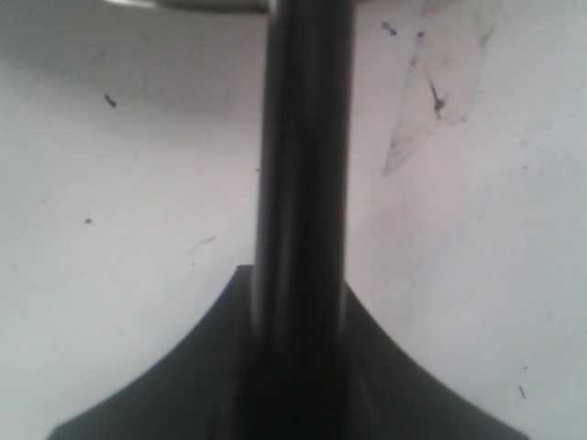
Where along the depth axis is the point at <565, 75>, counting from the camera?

12.0 cm

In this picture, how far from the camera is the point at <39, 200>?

10.9 cm

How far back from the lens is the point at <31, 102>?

10.1 cm

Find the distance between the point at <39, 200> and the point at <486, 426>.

10.3 cm

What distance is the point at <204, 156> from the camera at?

11.3 cm

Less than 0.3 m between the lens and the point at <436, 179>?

yes

